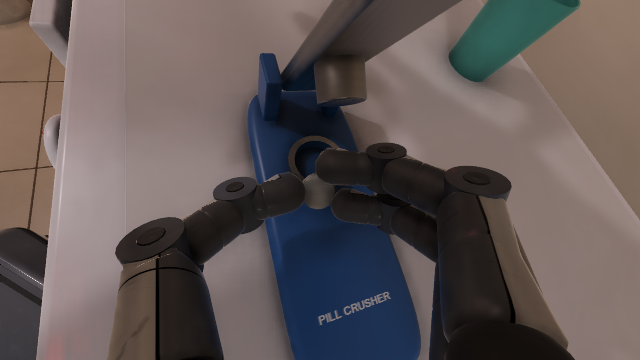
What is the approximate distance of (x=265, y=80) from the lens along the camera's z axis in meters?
0.142

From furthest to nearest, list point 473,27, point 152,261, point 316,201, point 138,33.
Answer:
point 473,27, point 138,33, point 316,201, point 152,261

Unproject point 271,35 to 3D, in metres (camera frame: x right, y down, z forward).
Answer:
(-0.045, -0.134, 0.225)

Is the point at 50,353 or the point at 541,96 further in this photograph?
the point at 541,96

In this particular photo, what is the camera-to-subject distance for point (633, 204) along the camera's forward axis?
0.331 metres

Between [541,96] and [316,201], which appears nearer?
[316,201]

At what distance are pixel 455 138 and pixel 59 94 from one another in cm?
144.8

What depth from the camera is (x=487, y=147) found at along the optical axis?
241mm

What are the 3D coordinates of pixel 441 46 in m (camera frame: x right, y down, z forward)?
(0.147, -0.161, 0.293)

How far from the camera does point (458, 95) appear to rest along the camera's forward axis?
0.862 feet

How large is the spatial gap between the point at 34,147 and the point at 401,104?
4.294ft

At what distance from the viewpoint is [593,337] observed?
18.6cm

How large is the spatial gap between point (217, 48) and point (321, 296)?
206mm

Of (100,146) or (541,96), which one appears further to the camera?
(541,96)

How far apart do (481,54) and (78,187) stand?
0.354 meters

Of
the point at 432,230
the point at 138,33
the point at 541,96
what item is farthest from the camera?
the point at 541,96

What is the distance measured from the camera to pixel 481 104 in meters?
0.267

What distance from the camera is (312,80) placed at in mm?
140

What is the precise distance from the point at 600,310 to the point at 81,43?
1.476 ft

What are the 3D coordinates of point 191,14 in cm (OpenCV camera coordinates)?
(-11.1, -14.3, 21.0)

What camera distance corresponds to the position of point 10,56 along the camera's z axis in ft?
3.279

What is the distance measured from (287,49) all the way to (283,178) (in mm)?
168

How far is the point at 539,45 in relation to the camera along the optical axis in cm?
40.0
